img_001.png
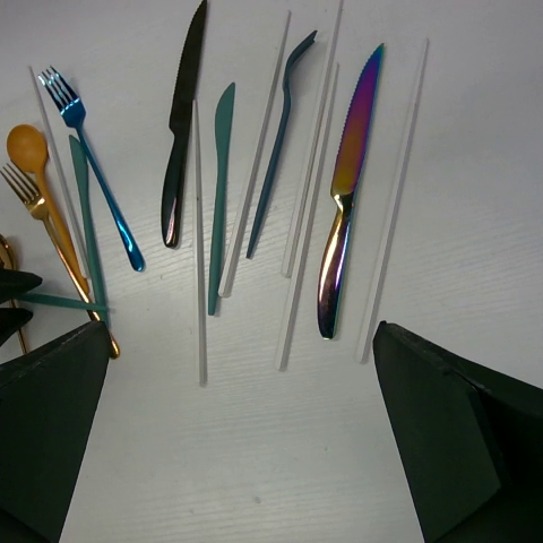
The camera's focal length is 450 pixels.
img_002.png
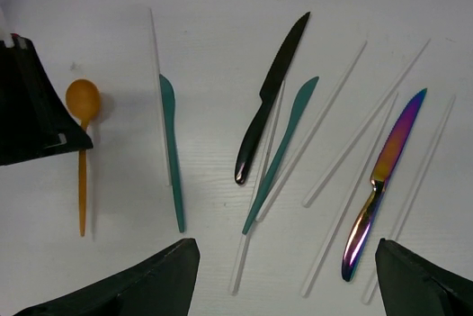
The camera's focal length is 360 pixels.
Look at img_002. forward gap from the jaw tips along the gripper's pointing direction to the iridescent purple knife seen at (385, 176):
16.3 centimetres.
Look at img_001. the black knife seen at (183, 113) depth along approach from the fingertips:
25.7 centimetres.
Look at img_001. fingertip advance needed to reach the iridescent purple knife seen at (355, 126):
20.5 centimetres.
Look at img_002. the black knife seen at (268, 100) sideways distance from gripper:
Left 1.9 centimetres.
